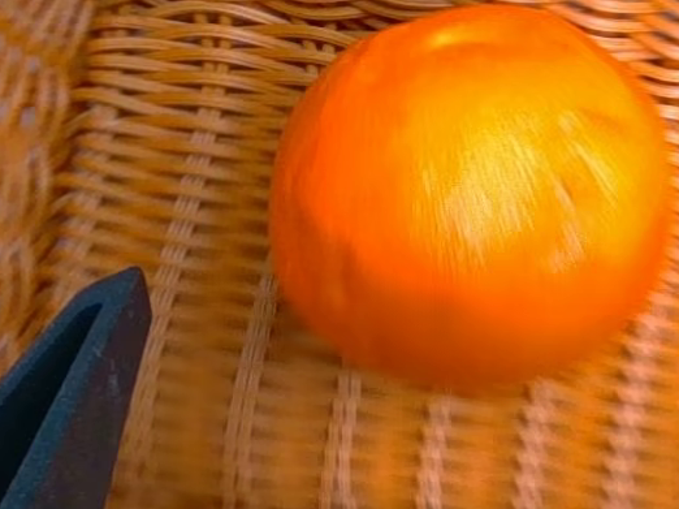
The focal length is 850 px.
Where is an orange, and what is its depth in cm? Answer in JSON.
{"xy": [471, 188], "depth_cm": 14.5}
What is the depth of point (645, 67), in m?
0.205
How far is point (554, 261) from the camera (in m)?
0.148
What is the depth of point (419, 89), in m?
0.148
